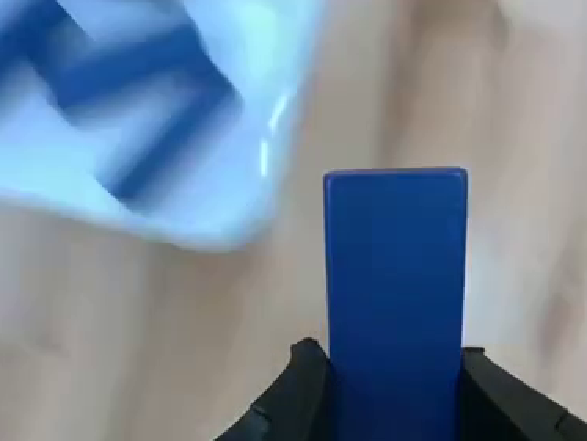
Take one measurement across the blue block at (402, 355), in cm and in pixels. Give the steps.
Actual size ≈ 2.3 cm
Edges: (330, 355), (460, 355)
Size in pixels = 460 - 330 = 130 px
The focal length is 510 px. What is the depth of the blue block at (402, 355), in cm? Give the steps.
Depth = focal length × actual size / size in pixels = 510 × 2.3 / 130 = 9.0 cm
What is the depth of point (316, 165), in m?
0.263
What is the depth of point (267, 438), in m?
0.066
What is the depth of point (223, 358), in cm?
25.8
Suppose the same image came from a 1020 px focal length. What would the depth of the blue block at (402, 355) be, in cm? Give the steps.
Depth = focal length × actual size / size in pixels = 1020 × 2.3 / 130 = 18.0 cm
